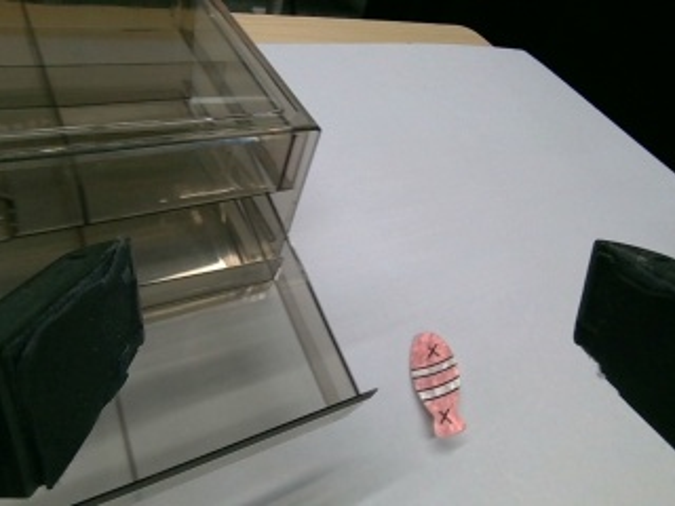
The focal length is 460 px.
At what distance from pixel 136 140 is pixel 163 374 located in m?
0.104

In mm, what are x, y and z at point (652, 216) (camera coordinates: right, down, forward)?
(279, -33, 408)

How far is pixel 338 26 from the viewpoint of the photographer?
48.3 centimetres

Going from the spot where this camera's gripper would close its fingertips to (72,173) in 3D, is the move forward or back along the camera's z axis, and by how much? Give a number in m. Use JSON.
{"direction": "forward", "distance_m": 0.021}

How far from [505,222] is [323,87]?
18.2 centimetres

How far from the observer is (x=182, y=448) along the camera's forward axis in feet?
0.584

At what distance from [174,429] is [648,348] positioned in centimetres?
16.7

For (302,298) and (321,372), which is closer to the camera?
(321,372)

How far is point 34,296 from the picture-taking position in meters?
0.067

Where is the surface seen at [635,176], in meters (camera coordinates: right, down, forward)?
(0.291, -0.075, 0.449)

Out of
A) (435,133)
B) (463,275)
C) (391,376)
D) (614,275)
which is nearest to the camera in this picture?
(614,275)

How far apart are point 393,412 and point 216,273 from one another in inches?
4.10

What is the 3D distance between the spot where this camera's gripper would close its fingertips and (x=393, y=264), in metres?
0.165

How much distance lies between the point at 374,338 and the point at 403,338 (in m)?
0.017

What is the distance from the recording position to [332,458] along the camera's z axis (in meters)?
0.192

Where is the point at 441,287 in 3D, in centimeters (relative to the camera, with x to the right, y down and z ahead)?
(6.2, 2.1, 27.5)

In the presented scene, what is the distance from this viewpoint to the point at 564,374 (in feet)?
0.855

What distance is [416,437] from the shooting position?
0.688ft

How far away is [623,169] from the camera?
17.69 inches

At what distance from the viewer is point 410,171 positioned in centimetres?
34.0

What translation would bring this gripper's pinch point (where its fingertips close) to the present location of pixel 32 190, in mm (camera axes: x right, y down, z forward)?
(-96, -20, 19)

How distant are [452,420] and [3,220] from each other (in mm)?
193

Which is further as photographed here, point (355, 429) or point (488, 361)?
point (488, 361)

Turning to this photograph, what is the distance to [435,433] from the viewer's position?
0.211 metres

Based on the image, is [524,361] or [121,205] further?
[524,361]

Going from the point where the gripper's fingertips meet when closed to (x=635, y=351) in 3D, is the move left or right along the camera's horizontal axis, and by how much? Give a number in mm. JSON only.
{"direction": "right", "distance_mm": 42}

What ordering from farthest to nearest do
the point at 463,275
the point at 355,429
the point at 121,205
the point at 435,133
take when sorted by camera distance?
the point at 435,133
the point at 463,275
the point at 355,429
the point at 121,205
